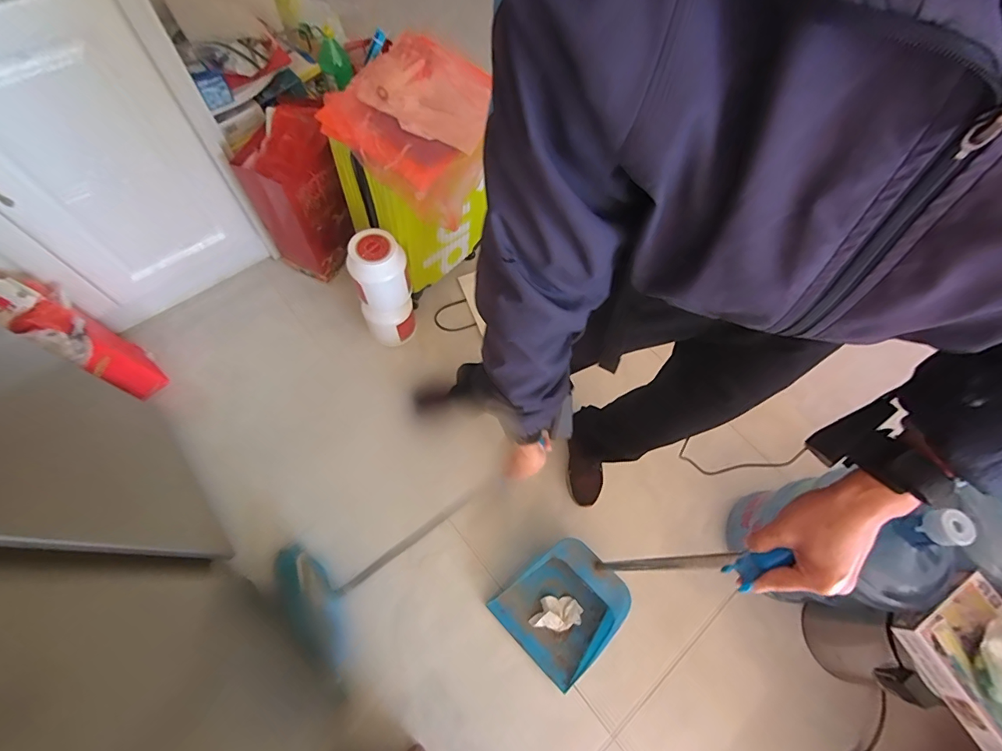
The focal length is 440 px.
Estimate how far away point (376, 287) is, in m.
1.07
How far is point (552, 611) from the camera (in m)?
0.98
